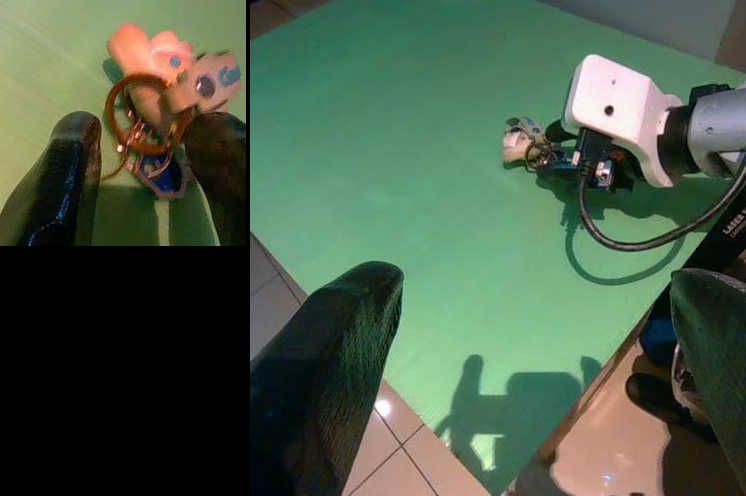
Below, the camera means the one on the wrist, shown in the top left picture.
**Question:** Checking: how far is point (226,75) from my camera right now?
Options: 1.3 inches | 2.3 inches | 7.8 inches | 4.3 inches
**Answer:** 4.3 inches

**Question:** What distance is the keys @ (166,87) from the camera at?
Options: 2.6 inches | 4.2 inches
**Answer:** 4.2 inches

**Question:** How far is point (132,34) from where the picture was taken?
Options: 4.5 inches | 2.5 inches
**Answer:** 4.5 inches

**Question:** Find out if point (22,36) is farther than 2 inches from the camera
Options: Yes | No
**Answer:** Yes

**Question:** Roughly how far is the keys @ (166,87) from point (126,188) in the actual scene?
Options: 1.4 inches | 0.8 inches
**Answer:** 1.4 inches

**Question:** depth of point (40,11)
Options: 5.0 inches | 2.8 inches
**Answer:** 5.0 inches

